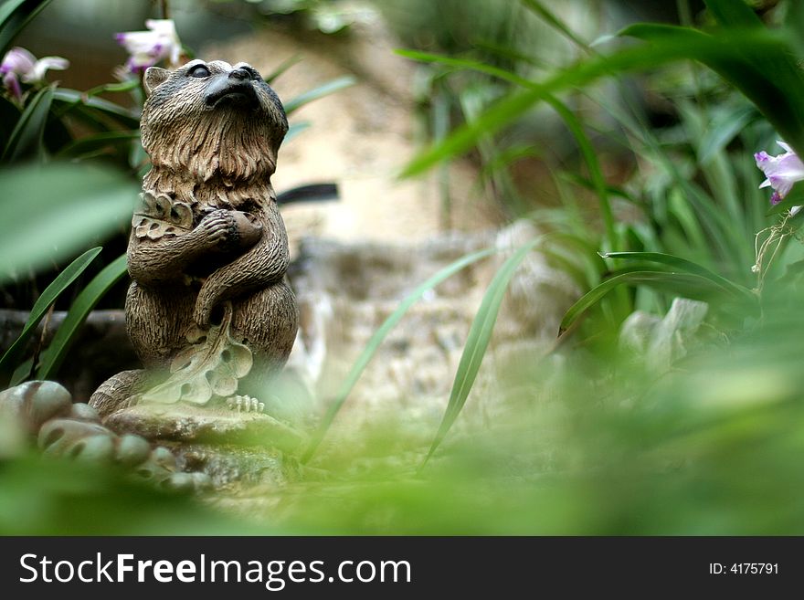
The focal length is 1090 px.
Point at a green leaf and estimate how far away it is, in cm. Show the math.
Pixel: (478, 343)
Opposite edges: (423, 466), (534, 239)
Apparent size = √((534 - 423)² + (466 - 239)²) = 253 px
Physical size ≈ 24.0 cm
Distance = focal length · physical size / apparent size = 1090 · 24.0 / 253 = 103.4 cm
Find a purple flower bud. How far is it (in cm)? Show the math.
Pixel: (151, 45)
Opposite edges: (127, 51), (177, 36)
Apparent size = √((177 - 127)² + (51 - 36)²) = 52 px
Physical size ≈ 6.3 cm
Distance = focal length · physical size / apparent size = 1090 · 6.3 / 52 = 132.1 cm
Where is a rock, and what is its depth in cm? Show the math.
Pixel: (204, 426)
Opposite edges: (107, 417), (304, 437)
Apparent size = √((304 - 107)² + (437 - 417)²) = 198 px
Physical size ≈ 17.4 cm
Distance = focal length · physical size / apparent size = 1090 · 17.4 / 198 = 95.8 cm
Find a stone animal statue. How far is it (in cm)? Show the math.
Pixel: (207, 244)
Opposite edges: (196, 403), (218, 60)
Apparent size = √((218 - 196)² + (403 - 60)²) = 344 px
Physical size ≈ 33.5 cm
Distance = focal length · physical size / apparent size = 1090 · 33.5 / 344 = 106.1 cm
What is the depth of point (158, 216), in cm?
104.8
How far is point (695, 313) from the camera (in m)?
1.120
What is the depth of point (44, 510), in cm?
48.5
